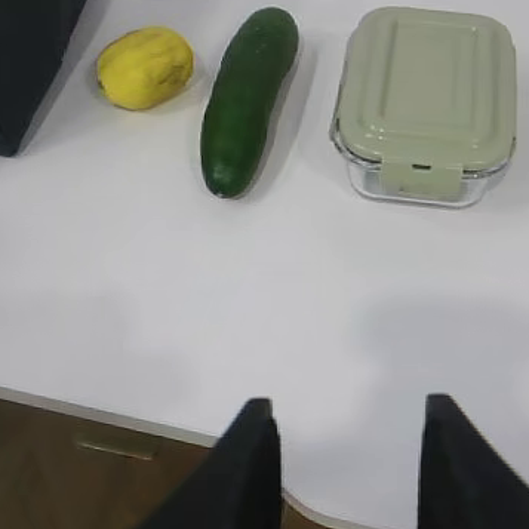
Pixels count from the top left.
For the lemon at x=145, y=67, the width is 7 cm.
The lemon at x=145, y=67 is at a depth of 46 cm.
